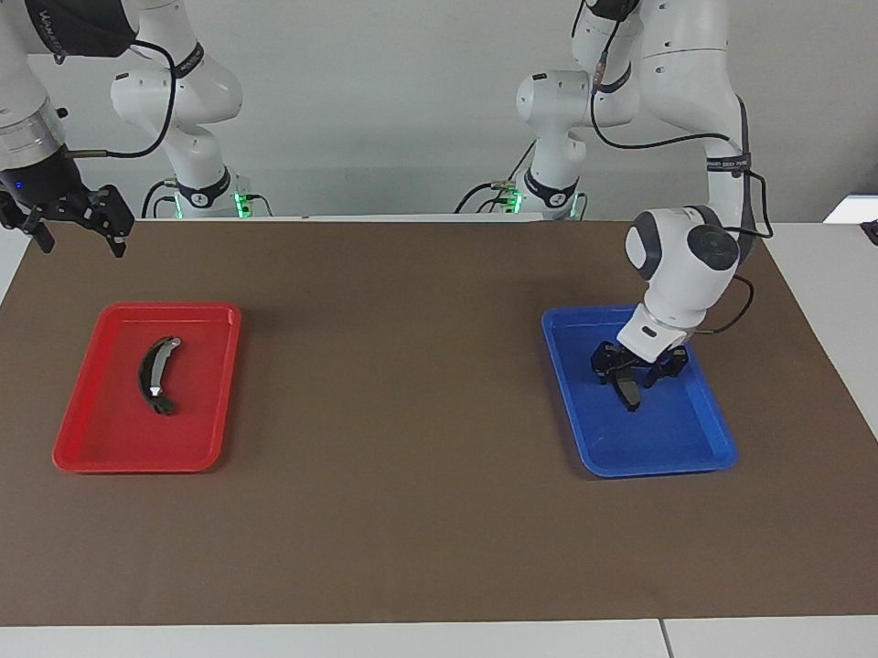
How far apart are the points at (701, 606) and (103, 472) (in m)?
0.920
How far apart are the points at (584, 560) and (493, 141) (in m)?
1.394
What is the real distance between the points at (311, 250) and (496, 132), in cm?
93.8
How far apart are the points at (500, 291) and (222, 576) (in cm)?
71.9
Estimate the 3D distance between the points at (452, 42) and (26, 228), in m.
1.276
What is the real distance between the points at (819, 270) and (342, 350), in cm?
102.9
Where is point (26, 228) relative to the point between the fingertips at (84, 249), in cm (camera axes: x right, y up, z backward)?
-4.6, 1.8, 4.5
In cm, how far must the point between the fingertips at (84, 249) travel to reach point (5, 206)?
9.6
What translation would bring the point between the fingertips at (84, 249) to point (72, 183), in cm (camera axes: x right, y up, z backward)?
4.3, 5.7, 10.6
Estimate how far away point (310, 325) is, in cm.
107.8
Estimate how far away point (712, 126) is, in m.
0.794
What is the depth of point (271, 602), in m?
0.796
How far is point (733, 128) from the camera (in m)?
0.792
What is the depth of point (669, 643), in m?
0.773
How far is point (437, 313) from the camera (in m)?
1.103
